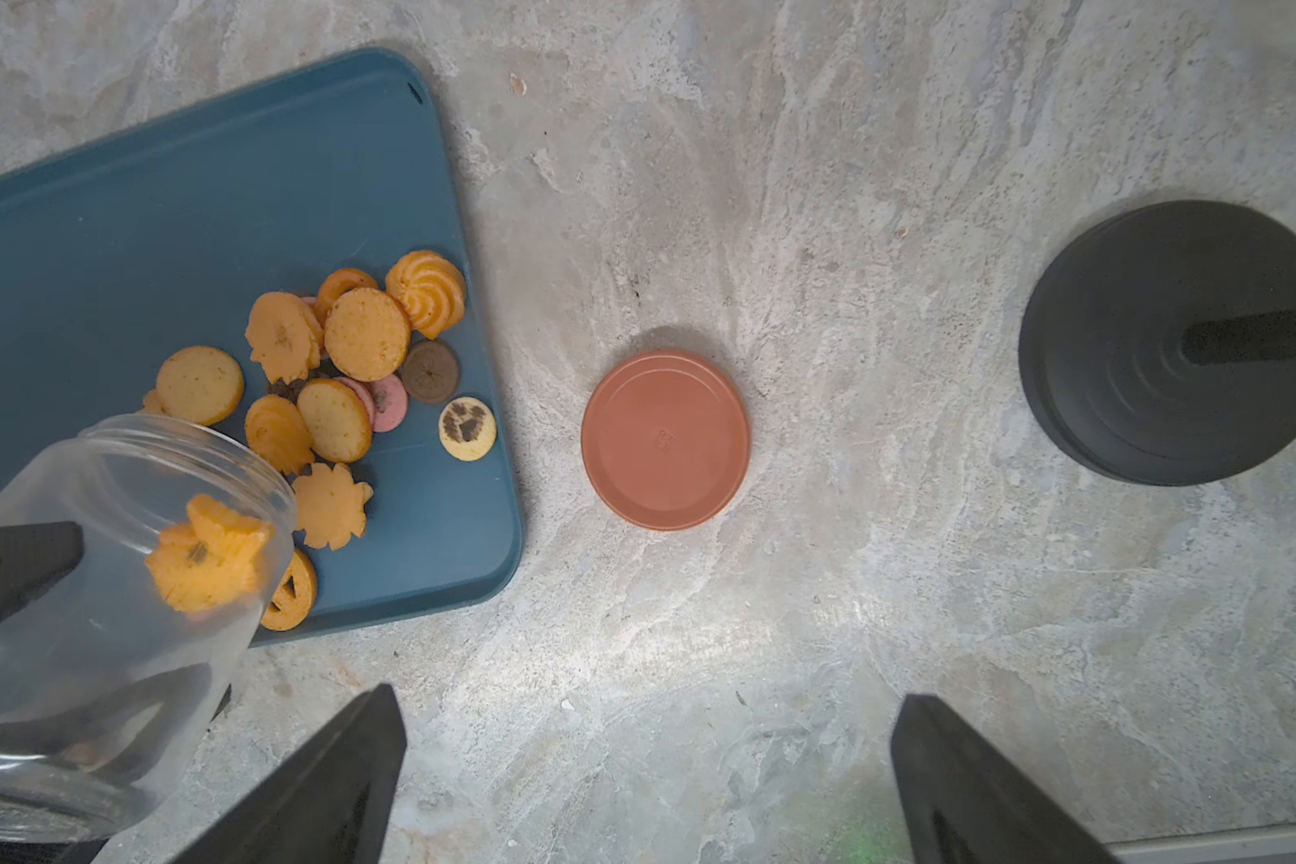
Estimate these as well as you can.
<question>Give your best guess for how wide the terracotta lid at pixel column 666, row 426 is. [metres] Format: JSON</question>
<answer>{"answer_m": 0.081}</answer>
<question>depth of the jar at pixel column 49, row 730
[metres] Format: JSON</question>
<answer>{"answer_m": 0.147}</answer>
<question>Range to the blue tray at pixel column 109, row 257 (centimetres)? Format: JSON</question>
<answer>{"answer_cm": 31.3}</answer>
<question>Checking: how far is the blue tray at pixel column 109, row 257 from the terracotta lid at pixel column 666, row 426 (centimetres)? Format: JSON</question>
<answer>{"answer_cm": 33.3}</answer>
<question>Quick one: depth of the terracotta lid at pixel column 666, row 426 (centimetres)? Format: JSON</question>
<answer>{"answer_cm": 26.3}</answer>
